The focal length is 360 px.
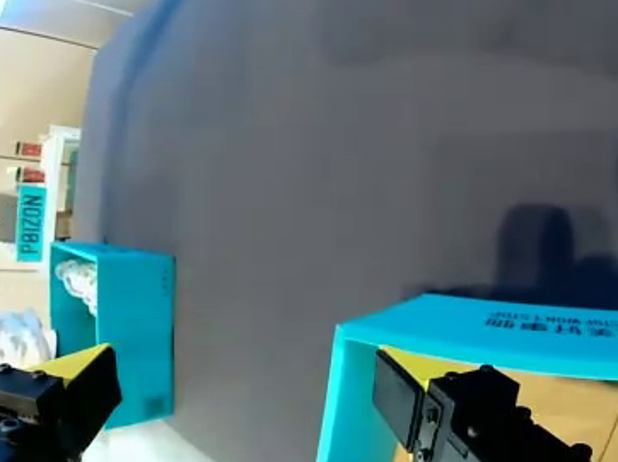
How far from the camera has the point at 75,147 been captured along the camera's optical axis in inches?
65.69

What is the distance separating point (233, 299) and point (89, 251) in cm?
27.1

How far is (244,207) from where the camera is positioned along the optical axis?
18.47 inches

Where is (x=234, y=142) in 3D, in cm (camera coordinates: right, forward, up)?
(-10.2, 48.7, 12.5)

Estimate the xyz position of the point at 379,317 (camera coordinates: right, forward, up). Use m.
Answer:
(0.048, 0.232, -0.057)

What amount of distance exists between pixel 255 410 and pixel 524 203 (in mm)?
404

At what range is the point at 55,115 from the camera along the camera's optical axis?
5.865 feet

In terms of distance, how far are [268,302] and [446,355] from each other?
29.5cm

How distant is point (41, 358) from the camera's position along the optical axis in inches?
16.41

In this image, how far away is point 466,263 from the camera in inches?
11.68

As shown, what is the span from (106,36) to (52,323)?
210.7cm

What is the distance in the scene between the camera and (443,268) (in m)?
0.310

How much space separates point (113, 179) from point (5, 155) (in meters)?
1.668

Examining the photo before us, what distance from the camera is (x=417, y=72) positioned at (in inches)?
12.79

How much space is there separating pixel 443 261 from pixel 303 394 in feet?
0.735

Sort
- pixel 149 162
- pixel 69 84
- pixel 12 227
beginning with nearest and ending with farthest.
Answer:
pixel 149 162 < pixel 12 227 < pixel 69 84

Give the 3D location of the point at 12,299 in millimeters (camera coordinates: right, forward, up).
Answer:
(-2045, 1874, -519)

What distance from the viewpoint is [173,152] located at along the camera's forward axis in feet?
1.932

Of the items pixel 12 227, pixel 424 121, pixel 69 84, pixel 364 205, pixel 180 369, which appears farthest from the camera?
pixel 69 84

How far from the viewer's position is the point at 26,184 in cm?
138.8

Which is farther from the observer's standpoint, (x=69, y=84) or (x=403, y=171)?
(x=69, y=84)

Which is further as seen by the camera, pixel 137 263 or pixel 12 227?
pixel 12 227

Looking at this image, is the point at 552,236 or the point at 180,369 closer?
the point at 552,236
